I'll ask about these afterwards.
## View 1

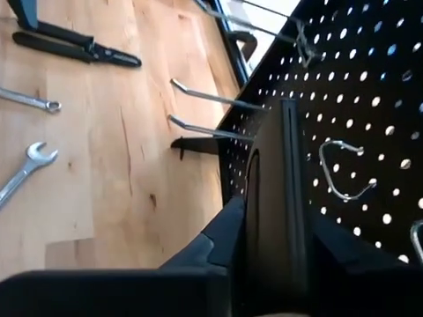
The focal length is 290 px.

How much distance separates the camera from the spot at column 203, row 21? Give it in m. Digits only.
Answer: 0.626
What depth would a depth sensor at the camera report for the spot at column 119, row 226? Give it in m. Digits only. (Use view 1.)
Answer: 0.339
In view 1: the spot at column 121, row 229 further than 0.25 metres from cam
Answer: yes
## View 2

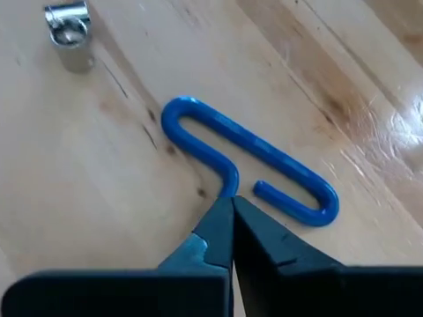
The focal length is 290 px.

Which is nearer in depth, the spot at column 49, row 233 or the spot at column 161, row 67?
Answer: spot at column 49, row 233
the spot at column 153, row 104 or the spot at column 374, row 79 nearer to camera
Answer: spot at column 153, row 104
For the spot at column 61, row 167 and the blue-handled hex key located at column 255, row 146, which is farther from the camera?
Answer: blue-handled hex key located at column 255, row 146
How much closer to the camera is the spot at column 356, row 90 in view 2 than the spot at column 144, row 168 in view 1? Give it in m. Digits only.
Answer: 0.208
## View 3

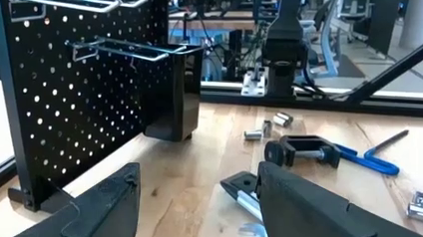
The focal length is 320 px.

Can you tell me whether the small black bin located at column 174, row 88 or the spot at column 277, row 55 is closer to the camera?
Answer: small black bin located at column 174, row 88
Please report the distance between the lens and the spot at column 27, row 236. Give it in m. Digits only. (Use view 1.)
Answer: 0.299
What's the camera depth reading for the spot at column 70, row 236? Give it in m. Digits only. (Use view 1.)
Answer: 0.314
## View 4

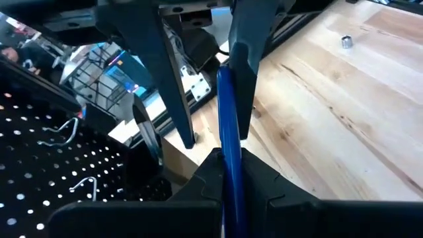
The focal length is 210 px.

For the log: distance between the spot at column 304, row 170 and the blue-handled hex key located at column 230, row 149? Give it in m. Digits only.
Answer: 0.313
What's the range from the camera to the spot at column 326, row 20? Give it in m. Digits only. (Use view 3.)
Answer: 2.701
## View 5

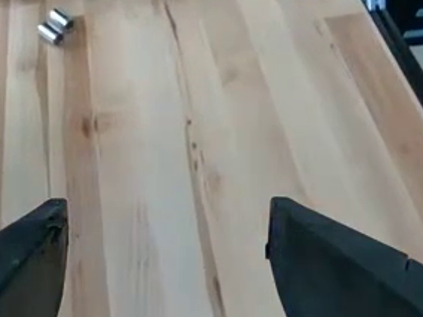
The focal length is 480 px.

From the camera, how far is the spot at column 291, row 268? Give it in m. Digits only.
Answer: 0.099
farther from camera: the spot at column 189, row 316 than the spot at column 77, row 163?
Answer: no
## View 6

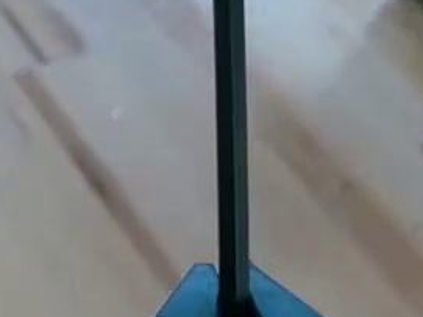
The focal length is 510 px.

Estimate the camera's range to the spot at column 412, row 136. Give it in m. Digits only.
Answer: 0.289
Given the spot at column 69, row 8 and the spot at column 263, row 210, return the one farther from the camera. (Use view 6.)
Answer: spot at column 69, row 8
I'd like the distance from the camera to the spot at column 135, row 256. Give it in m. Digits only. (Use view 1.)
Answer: 0.329
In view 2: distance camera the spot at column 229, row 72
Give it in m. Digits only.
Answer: 0.165
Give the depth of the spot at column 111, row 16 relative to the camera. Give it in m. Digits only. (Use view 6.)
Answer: 0.264
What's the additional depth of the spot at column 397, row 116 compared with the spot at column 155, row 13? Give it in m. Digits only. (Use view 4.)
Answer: 0.224
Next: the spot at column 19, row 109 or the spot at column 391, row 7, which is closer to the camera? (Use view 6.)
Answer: spot at column 19, row 109
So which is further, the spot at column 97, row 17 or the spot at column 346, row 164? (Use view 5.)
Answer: spot at column 97, row 17
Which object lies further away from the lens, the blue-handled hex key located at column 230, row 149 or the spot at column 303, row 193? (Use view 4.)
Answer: blue-handled hex key located at column 230, row 149
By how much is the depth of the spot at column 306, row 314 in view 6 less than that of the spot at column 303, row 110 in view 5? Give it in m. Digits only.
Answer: 0.408
